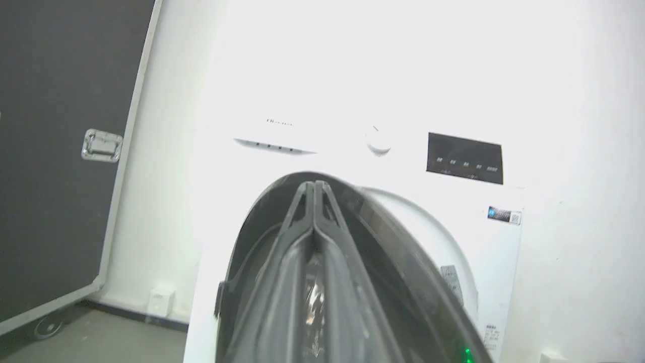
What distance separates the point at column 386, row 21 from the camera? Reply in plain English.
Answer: Looks like 83.3 cm.
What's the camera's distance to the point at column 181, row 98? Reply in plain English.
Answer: The depth is 98.4 cm.
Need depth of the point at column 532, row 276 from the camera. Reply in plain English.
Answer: Somewhere near 97.6 cm.
